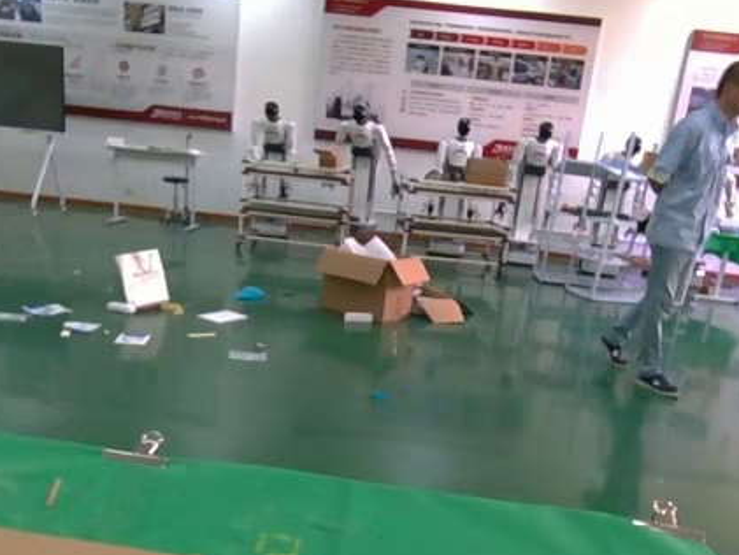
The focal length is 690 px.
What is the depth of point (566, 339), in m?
4.47
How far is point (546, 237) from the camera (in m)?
5.93
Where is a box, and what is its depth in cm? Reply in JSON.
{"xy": [360, 283], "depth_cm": 425.3}
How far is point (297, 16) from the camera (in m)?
5.65
